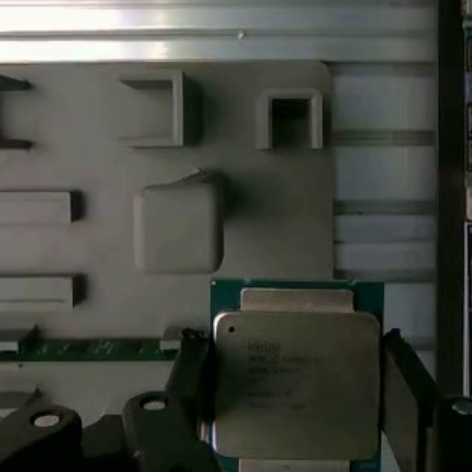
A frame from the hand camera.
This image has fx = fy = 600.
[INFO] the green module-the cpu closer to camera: cpu
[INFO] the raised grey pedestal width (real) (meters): 0.029
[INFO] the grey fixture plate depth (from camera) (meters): 0.335
